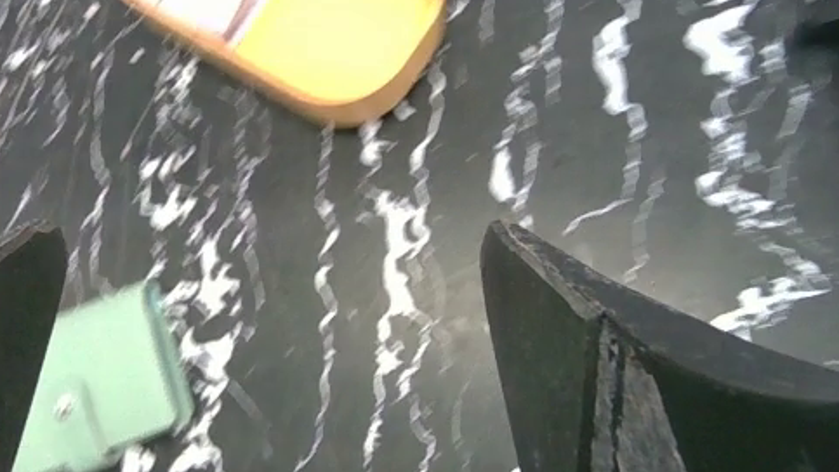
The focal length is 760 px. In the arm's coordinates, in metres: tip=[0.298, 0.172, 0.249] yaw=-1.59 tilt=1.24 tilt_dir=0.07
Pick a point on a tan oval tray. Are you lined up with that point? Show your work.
Tan oval tray: at (341, 39)
Where the gripper would land if lowered vertically: (413, 351)
Offset right in the picture ≈ -0.028 m
Offset up in the picture ≈ 0.171 m
Picture right, in the arm's axes = (cos(yaw), sin(yaw)) = (cos(-1.59), sin(-1.59)) = (-0.019, -1.000)
Picture up, in the arm's axes = (-sin(yaw), cos(yaw)) = (1.000, -0.019)
Move = offset right * picture right + offset up * picture up = -0.028 * (-0.019, -1.000) + 0.171 * (1.000, -0.019) = (0.172, 0.025) m
Target = tip + move = (0.298, 0.172) + (0.172, 0.025) = (0.470, 0.197) m
Distance to move = sqrt(0.172^2 + 0.025^2) = 0.174 m
Lined up (within 0.02 m)? 0.174 >= 0.02, so no
